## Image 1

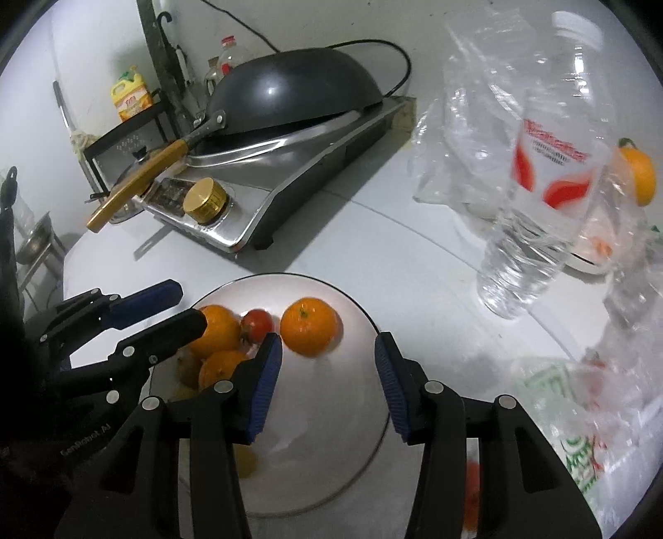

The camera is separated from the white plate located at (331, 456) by 0.125 metres.
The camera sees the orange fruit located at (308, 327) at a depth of 0.158 metres.
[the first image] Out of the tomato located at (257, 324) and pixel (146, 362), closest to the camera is pixel (146, 362).
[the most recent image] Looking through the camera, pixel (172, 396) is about 0.142 metres away.
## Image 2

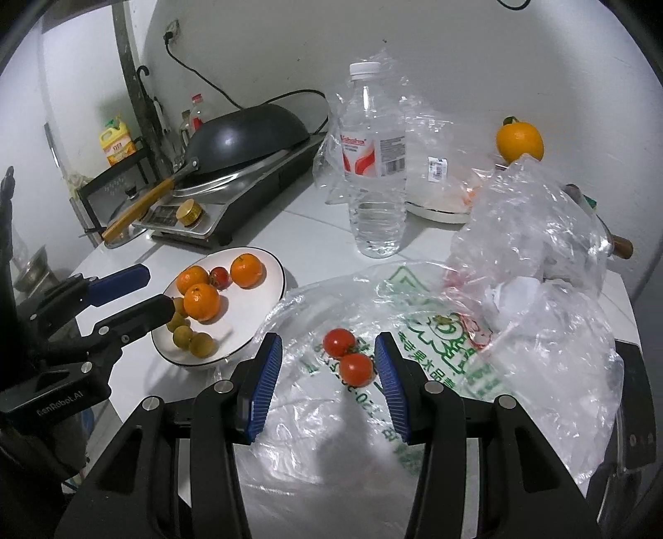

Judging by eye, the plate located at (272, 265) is 0.301 metres from the camera.
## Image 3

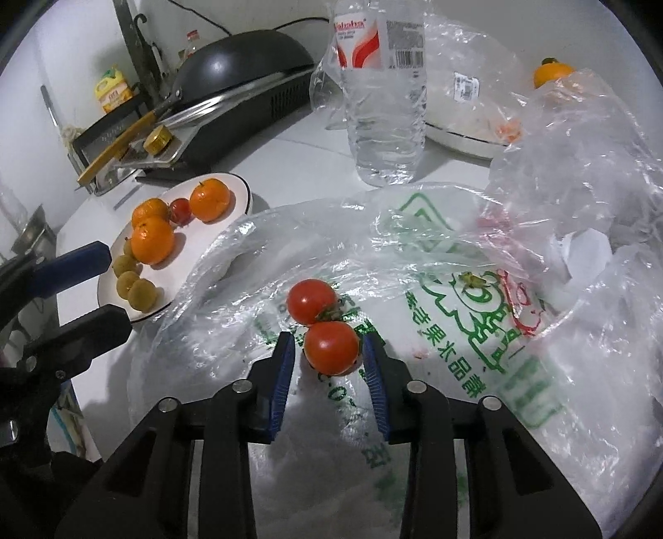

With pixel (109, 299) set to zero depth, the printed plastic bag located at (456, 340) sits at -0.040 metres.
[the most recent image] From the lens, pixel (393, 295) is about 0.153 metres away.
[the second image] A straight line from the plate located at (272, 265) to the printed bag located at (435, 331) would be 0.197 metres long.
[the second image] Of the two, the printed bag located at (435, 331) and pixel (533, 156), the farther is pixel (533, 156).
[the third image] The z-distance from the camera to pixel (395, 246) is 0.150 metres.
